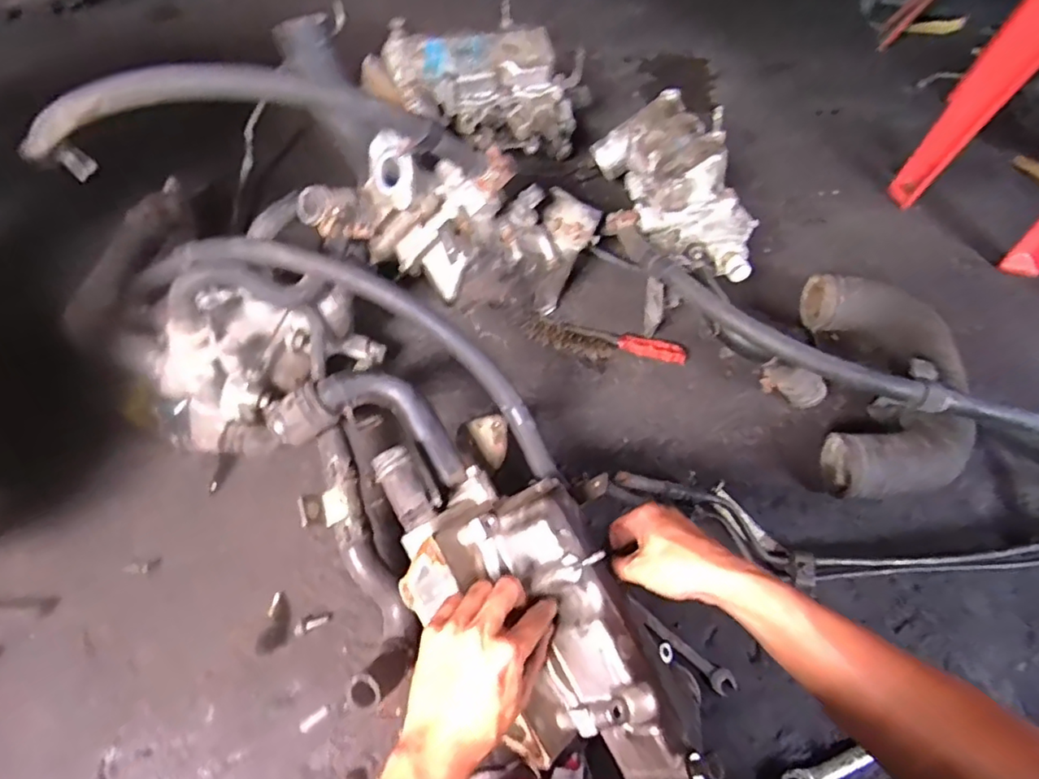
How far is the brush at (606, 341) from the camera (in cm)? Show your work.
Opposite edges: (525, 328), (688, 358)
Real span across the line of sight ≈ 23.1 cm
Span in pixels = √((688 − 525)² + (358 − 328)²) = 166 px
Focal length ≈ 580 px
Depth = focal length × real span / span in pixels = 580 × 23.1 / 166 = 80.7 cm
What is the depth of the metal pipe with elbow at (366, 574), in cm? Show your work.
Opposite edges: (320, 434), (389, 693)
Real span across the line of sight ≈ 27.4 cm
Span in pixels = √((389 − 320)² + (693 − 434)²) = 268 px
Depth = focal length × real span / span in pixels = 580 × 27.4 / 268 = 59.3 cm
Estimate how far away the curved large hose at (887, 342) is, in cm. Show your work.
Opposite edges: (875, 280), (875, 498)
Real span across the line of sight ≈ 27.6 cm
Span in pixels = 498 − 280 = 218 px
Depth = focal length × real span / span in pixels = 580 × 27.6 / 218 = 73.4 cm
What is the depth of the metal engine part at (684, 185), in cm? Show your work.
Opposite edges: (638, 110), (749, 275)
Real span across the line of sight ≈ 28.2 cm
Span in pixels = √((749 − 638)² + (275 − 110)²) = 199 px
Depth = focal length × real span / span in pixels = 580 × 28.2 / 199 = 82.2 cm
